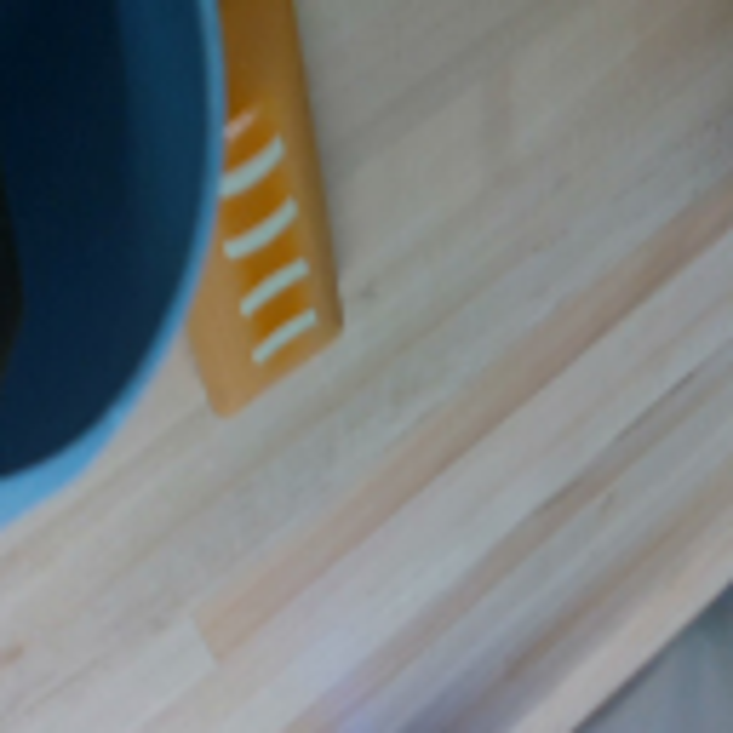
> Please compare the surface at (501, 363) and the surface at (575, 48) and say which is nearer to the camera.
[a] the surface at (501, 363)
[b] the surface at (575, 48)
b
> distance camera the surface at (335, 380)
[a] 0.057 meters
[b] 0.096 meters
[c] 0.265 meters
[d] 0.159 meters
c
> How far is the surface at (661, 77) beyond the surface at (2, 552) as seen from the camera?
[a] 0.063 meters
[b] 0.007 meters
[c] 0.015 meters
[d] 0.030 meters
a
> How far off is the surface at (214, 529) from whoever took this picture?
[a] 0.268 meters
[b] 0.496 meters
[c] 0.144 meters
a
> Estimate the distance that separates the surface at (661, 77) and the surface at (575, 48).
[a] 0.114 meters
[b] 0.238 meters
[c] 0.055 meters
c
